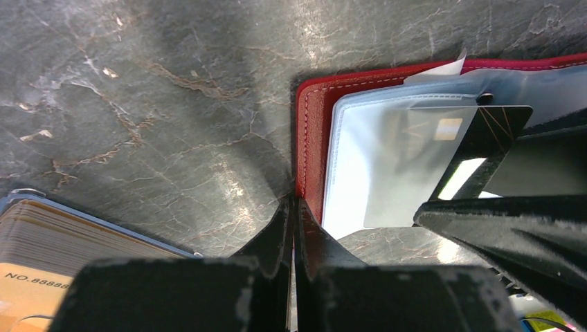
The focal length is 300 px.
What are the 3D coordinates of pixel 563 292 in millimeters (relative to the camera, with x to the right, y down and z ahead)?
(100, 47, 112)

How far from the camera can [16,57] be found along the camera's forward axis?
0.078m

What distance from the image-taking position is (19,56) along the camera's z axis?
78mm

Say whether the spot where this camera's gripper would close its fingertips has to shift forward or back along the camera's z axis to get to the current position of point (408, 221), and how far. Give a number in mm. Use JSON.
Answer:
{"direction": "forward", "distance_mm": 23}

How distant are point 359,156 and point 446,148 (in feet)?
0.132

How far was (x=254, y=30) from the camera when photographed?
88 mm

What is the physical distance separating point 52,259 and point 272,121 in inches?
3.50

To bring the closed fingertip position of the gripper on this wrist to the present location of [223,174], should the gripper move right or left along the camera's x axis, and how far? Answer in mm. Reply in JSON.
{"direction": "left", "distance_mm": 29}

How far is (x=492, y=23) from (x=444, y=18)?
2.1cm

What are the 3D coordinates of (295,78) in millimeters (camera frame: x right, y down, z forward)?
(-1, -30, 102)

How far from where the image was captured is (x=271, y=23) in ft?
0.287

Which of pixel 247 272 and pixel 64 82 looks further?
pixel 64 82

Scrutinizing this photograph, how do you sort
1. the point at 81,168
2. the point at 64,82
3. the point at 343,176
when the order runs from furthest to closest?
the point at 343,176
the point at 81,168
the point at 64,82

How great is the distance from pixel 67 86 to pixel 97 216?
6.2cm

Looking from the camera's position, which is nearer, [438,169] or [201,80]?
[201,80]

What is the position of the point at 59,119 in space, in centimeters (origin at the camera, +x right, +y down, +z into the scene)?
(-7.4, -1.5, 9.2)

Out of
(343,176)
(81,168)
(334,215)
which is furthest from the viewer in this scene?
(334,215)

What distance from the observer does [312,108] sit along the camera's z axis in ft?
0.364

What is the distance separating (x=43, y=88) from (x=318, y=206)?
0.375ft

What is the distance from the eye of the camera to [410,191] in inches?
5.95

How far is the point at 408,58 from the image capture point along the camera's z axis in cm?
10.7

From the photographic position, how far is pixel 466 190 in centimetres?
14.7

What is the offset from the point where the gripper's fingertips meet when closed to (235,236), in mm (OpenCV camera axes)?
(-32, 19, 11)

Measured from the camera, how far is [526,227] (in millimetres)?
104

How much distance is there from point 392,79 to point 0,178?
14.1 centimetres

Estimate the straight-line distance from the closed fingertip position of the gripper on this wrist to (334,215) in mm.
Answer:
22

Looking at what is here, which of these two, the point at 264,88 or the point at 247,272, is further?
the point at 264,88
